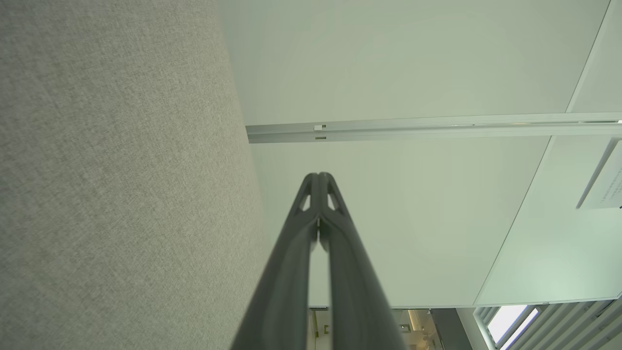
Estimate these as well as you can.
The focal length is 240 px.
Operator: Which is farther from the spot the photo was taken from, the spot at pixel (129, 239) or the spot at pixel (522, 230)?
Robot: Of the spot at pixel (129, 239) and the spot at pixel (522, 230), the one sitting further away is the spot at pixel (522, 230).
Operator: how far the spot at pixel (522, 230) from the spot at pixel (129, 239)
Robot: The distance separating the spot at pixel (522, 230) and the spot at pixel (129, 239) is roughly 114.0cm.
Operator: Estimate depth: the spot at pixel (404, 206).
Robot: The z-distance from the camera to the spot at pixel (404, 206) is 83.4cm.
Operator: Check if the spot at pixel (507, 175) is closer to camera than the spot at pixel (69, 150). True or false?
Robot: False
